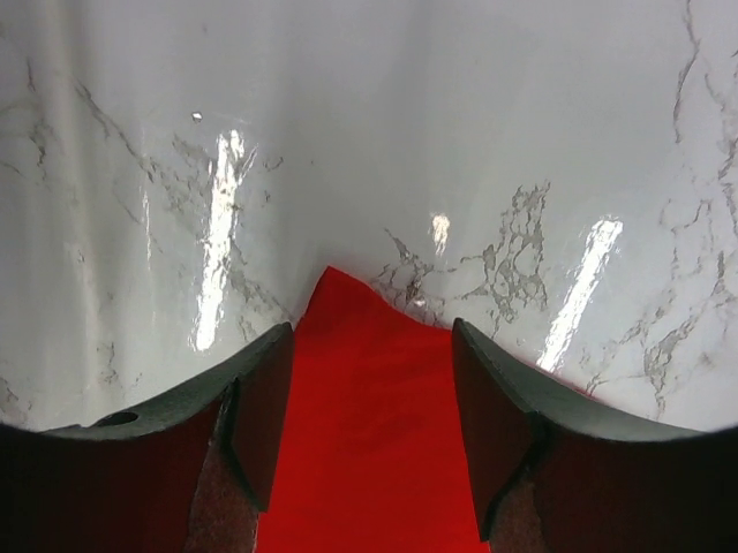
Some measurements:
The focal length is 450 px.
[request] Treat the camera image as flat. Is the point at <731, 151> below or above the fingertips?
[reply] above
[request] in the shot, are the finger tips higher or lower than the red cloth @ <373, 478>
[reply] higher
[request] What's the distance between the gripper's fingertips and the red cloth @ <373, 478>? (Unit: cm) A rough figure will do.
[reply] 8 cm
